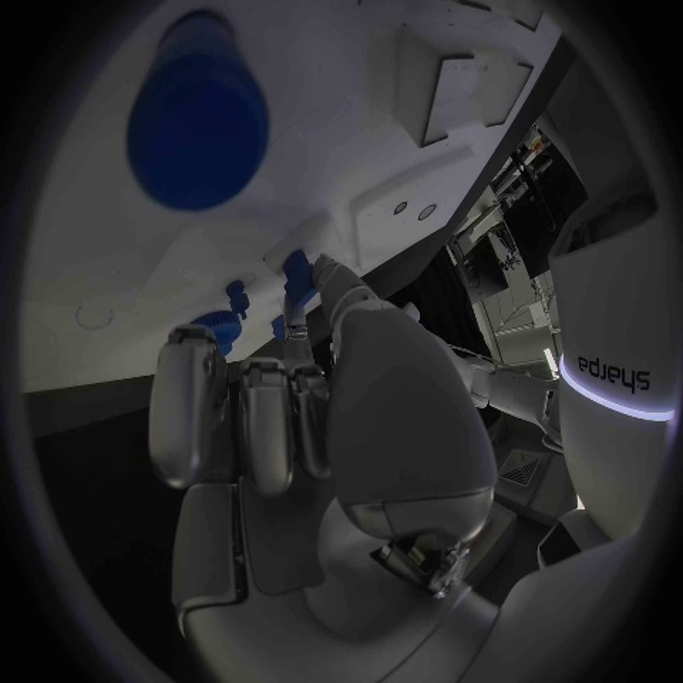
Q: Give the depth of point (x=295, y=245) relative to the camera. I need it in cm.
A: It's about 11.6cm away.
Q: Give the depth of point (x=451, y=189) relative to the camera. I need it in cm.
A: It's about 14.6cm away.
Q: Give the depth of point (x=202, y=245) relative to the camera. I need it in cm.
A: It's about 7.9cm away.
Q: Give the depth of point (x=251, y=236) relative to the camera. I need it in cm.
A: It's about 9.7cm away.
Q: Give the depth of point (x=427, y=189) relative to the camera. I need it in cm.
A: It's about 12.7cm away.
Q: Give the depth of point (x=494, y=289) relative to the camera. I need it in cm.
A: It's about 110.3cm away.
